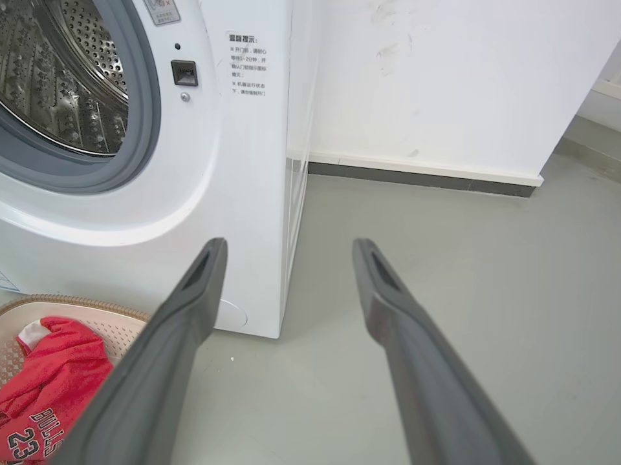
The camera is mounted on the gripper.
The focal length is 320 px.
[request] At what distance from the camera does the clothes at (41, 388) appear? Reply in plain English.
[reply] Its depth is about 432 millimetres.
[request] Depth reading at the basket at (118, 335)? Reply in plain English.
[reply] About 501 millimetres.
[request] Of the two, the spot at (50, 383) and the spot at (186, 185), which one is farther back? Reply in plain English.
[reply] The spot at (50, 383) is more distant.
[request] checking depth order, the spot at (436, 50) or the spot at (504, 190) nearer the camera? Reply in plain English.
[reply] That's the spot at (436, 50).
[request] Does the gap between the lens and the spot at (521, 173) exceed 2000 millimetres?
[reply] No
[request] Would you say the spot at (69, 277) or the spot at (559, 117) is farther from the camera? Reply in plain English.
[reply] The spot at (559, 117), it's more distant.
